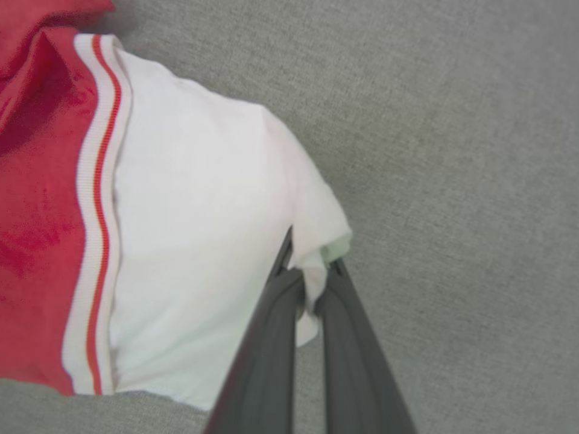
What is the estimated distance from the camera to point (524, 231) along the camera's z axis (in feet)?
0.496

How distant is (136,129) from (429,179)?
0.463 feet

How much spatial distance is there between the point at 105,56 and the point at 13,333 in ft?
0.428

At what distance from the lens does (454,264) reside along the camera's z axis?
15.0 centimetres

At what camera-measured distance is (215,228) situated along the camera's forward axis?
0.132m

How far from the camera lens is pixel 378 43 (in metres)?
0.142

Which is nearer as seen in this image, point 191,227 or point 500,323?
point 191,227

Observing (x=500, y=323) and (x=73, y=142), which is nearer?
(x=73, y=142)

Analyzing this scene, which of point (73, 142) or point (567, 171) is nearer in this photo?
point (73, 142)

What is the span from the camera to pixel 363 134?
0.469ft

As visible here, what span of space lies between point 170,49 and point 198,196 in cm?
7.1

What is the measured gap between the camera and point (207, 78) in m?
0.138

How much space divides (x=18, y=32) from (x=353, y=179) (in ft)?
0.481

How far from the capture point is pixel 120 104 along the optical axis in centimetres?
12.8

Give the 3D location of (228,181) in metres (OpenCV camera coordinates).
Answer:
(-0.027, -0.016, 0.130)

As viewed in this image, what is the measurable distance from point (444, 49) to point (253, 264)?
5.70 inches

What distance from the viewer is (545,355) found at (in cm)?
15.7

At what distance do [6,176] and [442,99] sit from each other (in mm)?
210

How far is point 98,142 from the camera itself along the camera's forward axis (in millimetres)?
130

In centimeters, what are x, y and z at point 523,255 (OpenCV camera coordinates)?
(12.8, 2.1, 15.2)

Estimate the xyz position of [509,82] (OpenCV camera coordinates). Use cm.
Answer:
(11.8, -7.2, 14.7)
